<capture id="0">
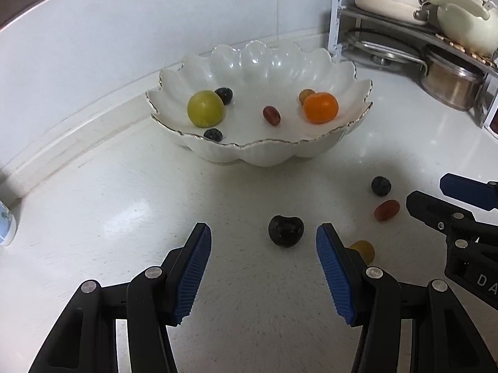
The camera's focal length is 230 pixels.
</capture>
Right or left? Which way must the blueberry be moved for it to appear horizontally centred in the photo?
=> Left.
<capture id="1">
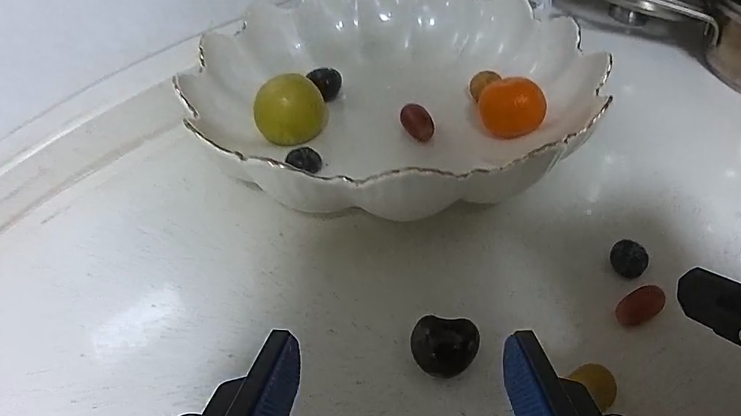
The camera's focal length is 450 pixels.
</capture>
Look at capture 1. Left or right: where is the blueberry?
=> Right.
